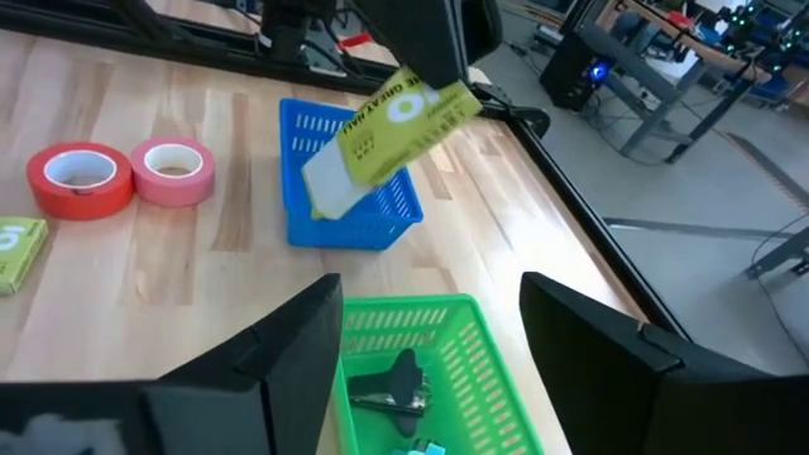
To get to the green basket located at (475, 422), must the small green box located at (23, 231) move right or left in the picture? right
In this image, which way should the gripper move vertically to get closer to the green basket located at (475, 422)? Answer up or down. down
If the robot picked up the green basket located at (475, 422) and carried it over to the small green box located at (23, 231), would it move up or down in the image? up
